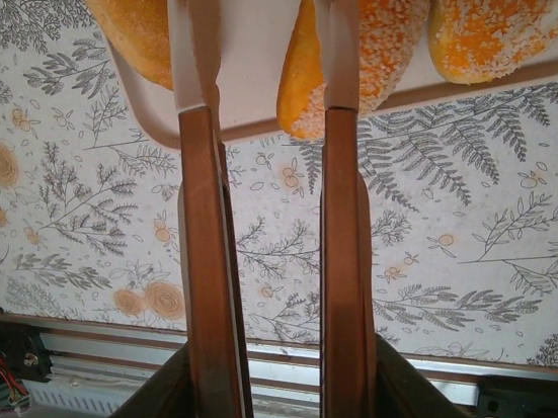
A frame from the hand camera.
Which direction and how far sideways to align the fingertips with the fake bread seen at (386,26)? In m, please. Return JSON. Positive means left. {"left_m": -0.042}
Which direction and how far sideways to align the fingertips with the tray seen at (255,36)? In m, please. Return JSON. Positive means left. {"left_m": 0.014}
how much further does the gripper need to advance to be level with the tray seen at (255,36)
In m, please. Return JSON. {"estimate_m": 0.179}
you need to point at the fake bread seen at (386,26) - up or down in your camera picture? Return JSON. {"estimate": "up"}
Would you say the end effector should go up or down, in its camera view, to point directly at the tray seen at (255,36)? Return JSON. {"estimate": "up"}
